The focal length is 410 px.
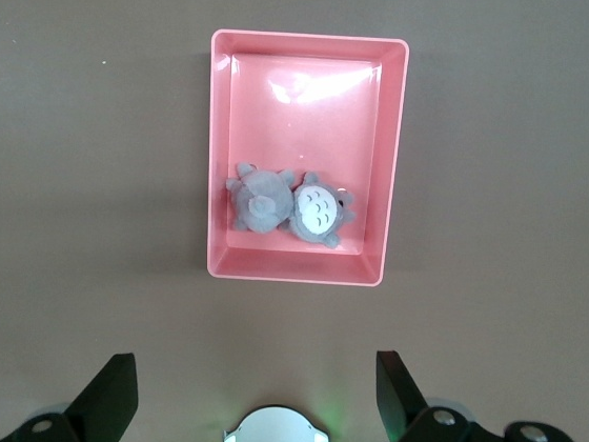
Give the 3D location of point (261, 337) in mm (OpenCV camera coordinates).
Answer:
(-57, 197, 693)

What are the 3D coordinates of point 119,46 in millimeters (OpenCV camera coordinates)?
(-255, -253, 574)

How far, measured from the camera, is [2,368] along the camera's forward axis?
70.8 cm

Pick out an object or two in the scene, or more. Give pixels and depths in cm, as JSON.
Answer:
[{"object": "pink bin", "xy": [219, 145], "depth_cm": 55.5}]

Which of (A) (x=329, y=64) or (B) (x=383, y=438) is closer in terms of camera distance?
(A) (x=329, y=64)

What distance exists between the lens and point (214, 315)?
682 mm

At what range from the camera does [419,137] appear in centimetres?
61.1

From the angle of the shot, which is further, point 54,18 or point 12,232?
point 12,232

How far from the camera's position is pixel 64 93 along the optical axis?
59.0 centimetres

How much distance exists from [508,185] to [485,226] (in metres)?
0.071

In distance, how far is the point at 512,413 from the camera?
2.409ft

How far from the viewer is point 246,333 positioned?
691mm

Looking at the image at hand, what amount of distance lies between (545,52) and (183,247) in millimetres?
612

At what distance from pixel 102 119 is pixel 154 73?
0.106 meters

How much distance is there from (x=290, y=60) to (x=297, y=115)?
7.8 centimetres

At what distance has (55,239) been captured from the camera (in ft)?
2.124

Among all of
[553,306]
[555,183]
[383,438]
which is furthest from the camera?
[383,438]

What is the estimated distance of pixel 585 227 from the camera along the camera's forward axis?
64.7 cm
